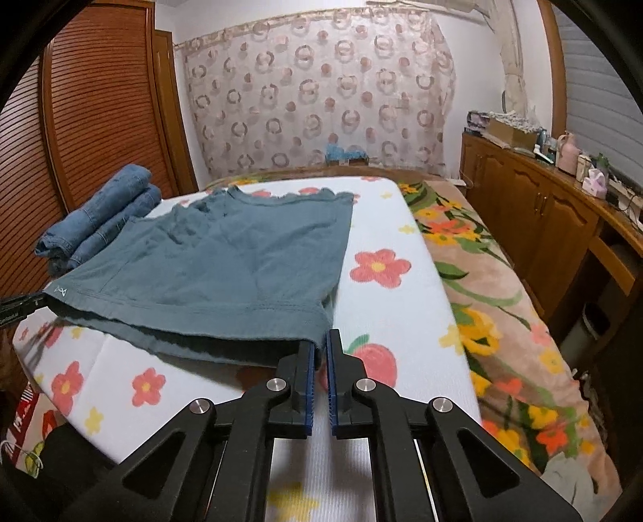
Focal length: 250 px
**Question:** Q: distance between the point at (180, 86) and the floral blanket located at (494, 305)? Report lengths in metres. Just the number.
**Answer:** 2.64

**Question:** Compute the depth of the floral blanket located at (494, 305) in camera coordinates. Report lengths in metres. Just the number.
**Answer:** 0.55

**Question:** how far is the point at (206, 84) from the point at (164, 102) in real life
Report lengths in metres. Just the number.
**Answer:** 0.92

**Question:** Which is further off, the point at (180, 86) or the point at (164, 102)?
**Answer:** point at (180, 86)

